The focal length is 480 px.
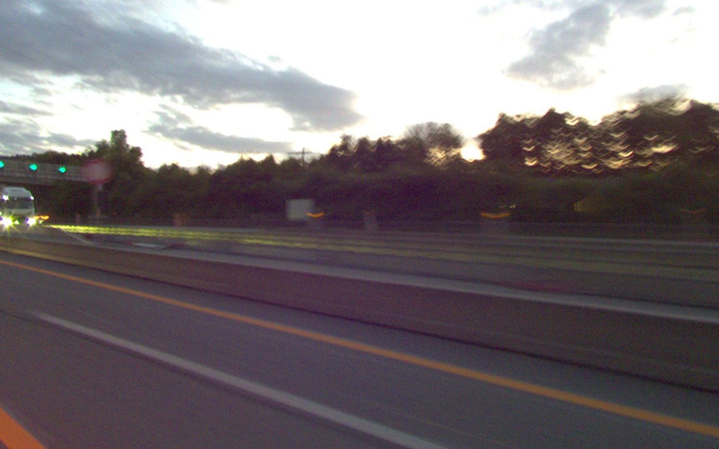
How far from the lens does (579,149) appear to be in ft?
158

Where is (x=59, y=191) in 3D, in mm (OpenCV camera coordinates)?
(-47835, -5132, 73073)

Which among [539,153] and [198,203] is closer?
[539,153]

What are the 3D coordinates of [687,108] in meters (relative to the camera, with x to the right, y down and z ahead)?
(29.17, -10.16, 44.03)

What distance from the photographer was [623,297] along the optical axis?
328 inches

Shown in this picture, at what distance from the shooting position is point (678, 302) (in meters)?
7.73

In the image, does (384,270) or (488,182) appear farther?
(488,182)

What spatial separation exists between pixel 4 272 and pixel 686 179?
3229 centimetres

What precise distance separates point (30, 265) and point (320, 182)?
111 ft

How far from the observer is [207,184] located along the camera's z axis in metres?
52.3

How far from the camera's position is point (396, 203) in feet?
127

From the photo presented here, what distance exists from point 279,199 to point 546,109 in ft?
96.1

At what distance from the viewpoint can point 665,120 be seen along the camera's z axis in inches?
1637

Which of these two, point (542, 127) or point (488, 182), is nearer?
point (488, 182)

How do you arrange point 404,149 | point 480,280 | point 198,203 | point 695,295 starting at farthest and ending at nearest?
point 404,149 > point 198,203 > point 480,280 > point 695,295

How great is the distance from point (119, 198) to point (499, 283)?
68523 millimetres

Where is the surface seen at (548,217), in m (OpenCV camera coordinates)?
(11.95, -0.43, 31.01)

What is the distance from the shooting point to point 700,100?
4364 cm

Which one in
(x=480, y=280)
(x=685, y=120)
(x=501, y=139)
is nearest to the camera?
(x=480, y=280)

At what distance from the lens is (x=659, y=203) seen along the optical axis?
28.3m

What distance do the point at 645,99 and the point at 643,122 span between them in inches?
150

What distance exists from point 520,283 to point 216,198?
4719cm

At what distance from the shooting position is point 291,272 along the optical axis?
10.9 metres
